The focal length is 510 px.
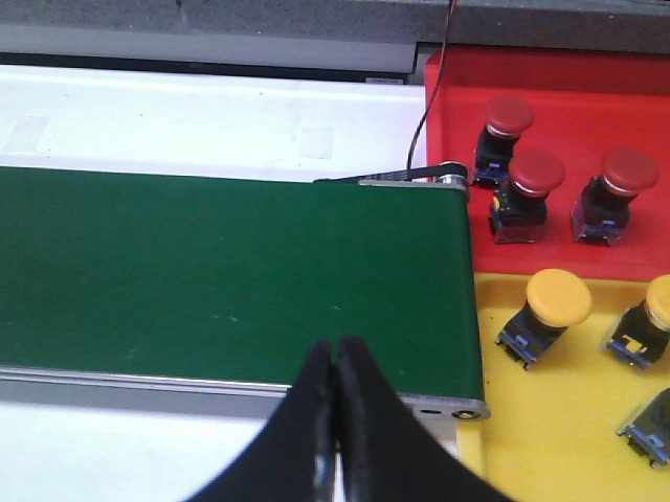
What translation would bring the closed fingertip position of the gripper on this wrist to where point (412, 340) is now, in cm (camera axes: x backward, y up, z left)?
(-18.9, -2.8, -4.5)

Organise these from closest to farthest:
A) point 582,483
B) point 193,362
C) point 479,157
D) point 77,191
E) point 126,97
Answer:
1. point 193,362
2. point 582,483
3. point 77,191
4. point 479,157
5. point 126,97

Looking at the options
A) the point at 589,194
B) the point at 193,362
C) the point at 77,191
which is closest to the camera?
the point at 193,362

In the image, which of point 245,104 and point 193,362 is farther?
point 245,104

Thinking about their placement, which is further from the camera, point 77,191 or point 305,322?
point 77,191

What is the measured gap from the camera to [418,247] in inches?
13.37

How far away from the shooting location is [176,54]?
0.536 m

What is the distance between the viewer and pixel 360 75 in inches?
21.19

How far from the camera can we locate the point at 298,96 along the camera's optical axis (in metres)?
0.524

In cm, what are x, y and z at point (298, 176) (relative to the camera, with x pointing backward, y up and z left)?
(-46.6, 5.7, 3.0)

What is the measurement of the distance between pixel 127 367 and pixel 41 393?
11.2 centimetres

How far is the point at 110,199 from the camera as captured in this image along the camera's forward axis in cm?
36.5

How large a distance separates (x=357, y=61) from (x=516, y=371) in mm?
332

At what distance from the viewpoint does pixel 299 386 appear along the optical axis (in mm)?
90

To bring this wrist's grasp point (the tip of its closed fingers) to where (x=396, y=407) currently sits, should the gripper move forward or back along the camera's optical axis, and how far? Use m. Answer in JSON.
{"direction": "back", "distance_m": 0.034}

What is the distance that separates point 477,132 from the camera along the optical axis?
49.0cm

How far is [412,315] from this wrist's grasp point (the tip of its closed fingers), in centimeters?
20.4

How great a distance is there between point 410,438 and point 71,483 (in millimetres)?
334

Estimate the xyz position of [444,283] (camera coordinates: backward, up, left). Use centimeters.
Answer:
(-32.5, -2.8, -7.1)

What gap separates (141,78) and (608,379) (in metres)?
0.503

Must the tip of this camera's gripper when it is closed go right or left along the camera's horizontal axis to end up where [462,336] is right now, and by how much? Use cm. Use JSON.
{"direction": "right", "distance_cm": 7.4}

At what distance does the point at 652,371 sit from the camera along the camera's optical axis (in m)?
0.359

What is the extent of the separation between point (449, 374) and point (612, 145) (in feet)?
1.020

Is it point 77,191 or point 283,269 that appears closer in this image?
point 283,269

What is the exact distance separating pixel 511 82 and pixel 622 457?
0.347 m

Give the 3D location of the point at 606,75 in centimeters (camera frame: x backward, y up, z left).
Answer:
(-49.7, 15.6, -26.2)

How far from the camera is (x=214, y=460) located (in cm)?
33.5
